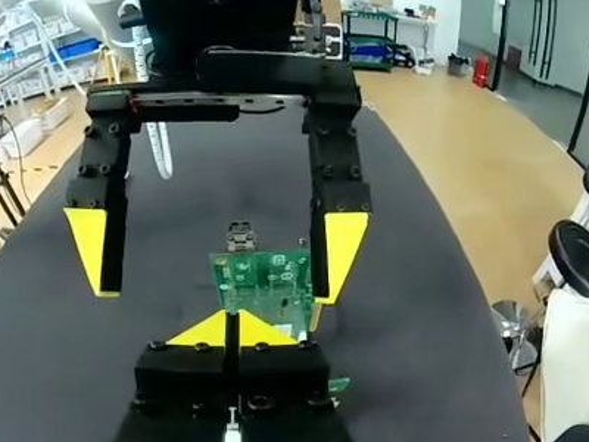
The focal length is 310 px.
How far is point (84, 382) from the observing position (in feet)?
0.718

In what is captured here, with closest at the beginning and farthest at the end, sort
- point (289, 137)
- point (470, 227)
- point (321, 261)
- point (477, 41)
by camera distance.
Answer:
point (321, 261), point (289, 137), point (470, 227), point (477, 41)

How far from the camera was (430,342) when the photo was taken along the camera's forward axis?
0.274m

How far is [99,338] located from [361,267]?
0.296m

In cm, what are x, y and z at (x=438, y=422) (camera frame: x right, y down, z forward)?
(13.5, 17.8, 21.3)

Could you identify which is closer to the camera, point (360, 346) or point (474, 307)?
point (360, 346)

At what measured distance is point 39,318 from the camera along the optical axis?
258 mm

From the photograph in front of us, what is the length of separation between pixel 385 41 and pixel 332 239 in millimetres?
3946

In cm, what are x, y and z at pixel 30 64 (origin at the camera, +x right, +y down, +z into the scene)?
(-297.2, -181.0, 225.2)

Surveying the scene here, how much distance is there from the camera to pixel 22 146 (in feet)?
6.626

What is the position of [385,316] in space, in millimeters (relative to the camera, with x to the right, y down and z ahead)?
(95, 97, 300)

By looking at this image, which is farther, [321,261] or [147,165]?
[147,165]

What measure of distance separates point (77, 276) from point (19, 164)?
2.711m

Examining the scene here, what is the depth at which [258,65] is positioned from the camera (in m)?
0.130

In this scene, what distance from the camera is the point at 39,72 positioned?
2875 mm

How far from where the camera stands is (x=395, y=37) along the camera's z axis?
342.8cm

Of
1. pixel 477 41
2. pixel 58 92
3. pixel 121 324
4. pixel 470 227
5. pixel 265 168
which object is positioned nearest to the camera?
pixel 121 324

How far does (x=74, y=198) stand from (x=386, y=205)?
0.392 m

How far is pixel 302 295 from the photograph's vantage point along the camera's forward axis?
19.9cm

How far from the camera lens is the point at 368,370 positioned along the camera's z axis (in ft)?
0.843

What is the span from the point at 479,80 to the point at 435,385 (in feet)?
14.300

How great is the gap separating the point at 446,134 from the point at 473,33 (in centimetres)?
267.0

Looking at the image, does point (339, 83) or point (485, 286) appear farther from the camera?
point (485, 286)
